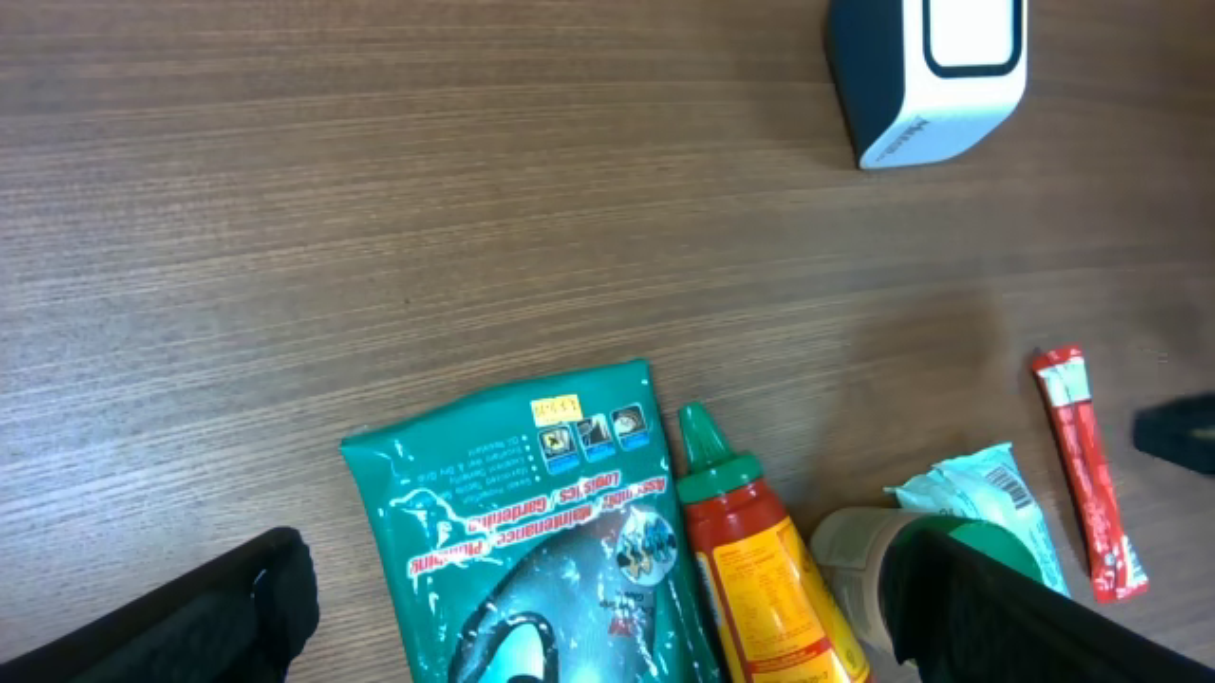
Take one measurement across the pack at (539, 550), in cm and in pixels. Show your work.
Physical span ≈ 12.6 cm
Opposite edges: (390, 586), (678, 517)
Apparent span = √((678 − 390)² + (586 − 517)²) = 296 px
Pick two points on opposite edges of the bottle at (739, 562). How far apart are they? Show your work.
Physical span ≈ 4.6 cm
Opposite edges: (704, 581), (796, 532)
Apparent span = √((796 − 704)² + (581 − 532)²) = 104 px
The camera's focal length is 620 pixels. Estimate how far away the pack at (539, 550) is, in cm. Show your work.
Distance from the camera = focal length × physical span / apparent span = 620 × 12.6 / 296 = 26.4 cm
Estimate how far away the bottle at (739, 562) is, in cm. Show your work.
Distance from the camera = focal length × physical span / apparent span = 620 × 4.6 / 104 = 27.4 cm
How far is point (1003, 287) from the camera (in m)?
0.391
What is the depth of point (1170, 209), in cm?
45.4
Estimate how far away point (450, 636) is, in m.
0.250
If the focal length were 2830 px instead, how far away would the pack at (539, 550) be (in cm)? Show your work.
Distance from the camera = focal length × physical span / apparent span = 2830 × 12.6 / 296 = 120.5 cm
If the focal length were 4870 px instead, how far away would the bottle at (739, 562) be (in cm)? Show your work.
Distance from the camera = focal length × physical span / apparent span = 4870 × 4.6 / 104 = 215.4 cm
